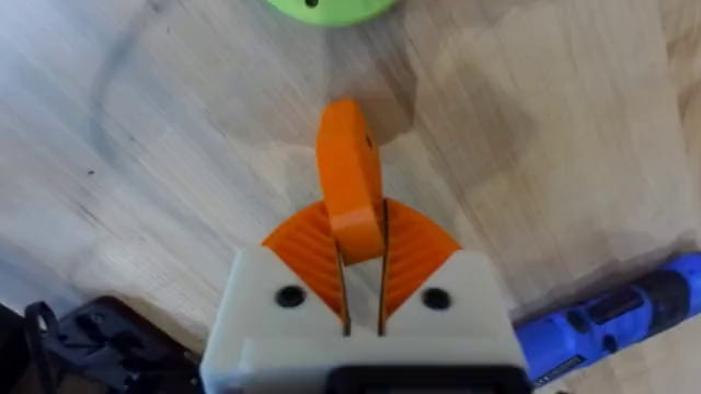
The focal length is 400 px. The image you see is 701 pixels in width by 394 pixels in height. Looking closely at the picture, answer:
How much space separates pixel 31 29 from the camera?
7.67 inches

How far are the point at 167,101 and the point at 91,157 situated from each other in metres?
0.060

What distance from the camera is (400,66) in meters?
0.216

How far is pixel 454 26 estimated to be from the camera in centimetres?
20.7

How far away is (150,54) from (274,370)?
172mm

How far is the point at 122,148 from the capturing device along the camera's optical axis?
0.229m

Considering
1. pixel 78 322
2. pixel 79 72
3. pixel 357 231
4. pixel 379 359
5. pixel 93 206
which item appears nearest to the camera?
pixel 379 359

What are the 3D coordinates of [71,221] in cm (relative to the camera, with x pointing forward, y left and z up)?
(25.3, 17.9, -1.9)

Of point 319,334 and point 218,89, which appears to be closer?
point 319,334

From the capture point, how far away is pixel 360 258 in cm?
17.2

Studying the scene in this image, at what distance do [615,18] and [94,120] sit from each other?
285mm

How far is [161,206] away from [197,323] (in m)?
0.109

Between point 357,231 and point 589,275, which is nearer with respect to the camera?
point 357,231

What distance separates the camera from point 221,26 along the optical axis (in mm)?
199

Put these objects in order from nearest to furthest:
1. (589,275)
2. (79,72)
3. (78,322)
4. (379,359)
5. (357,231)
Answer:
(379,359) → (357,231) → (79,72) → (78,322) → (589,275)

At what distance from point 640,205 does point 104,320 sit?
0.384 metres

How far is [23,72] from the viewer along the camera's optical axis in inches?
8.07

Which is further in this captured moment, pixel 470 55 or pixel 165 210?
pixel 165 210

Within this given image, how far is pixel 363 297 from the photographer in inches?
12.05

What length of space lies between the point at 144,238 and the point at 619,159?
312mm

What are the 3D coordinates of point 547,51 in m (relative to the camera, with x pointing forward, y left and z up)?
(0.217, -0.104, 0.076)

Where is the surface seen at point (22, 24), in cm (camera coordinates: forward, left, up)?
(19.4, 16.1, 8.1)

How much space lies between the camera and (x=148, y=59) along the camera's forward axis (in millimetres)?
205
